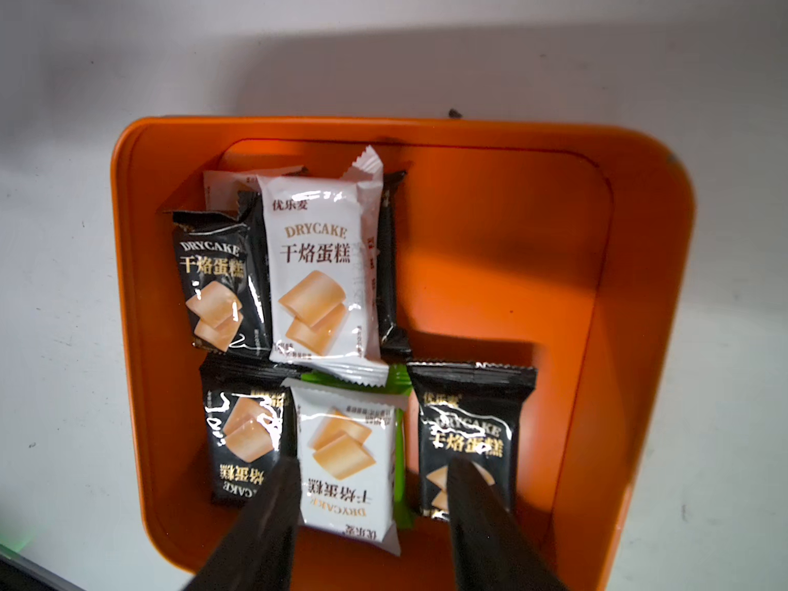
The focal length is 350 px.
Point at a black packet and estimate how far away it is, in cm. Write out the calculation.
Position in the image: (246, 400)
Endpoints: (234, 504), (255, 360)
Span in pixels = sqrt((255 - 234)**2 + (504 - 360)**2) = 146 px
Real span ~ 7.1 cm
Distance = focal length * real span / span in pixels = 350 * 7.1 / 146 = 17.0 cm
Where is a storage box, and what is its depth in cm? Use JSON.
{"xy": [546, 215], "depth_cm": 14.2}
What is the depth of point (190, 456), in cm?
17.7
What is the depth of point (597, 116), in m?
0.133
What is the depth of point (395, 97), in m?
0.151
